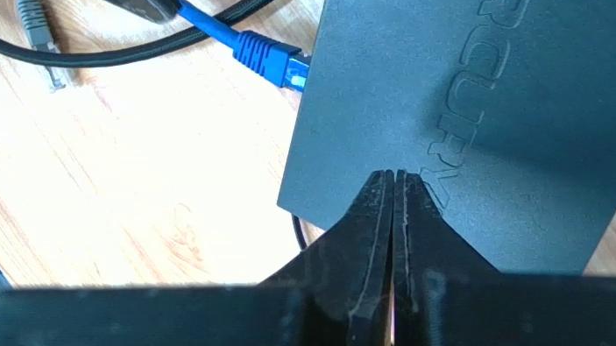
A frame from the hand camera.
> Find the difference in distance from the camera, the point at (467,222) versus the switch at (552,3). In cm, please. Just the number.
3.5
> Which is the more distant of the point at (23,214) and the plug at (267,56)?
point at (23,214)
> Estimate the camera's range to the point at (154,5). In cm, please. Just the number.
14.9
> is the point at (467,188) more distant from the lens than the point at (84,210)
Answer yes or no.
no
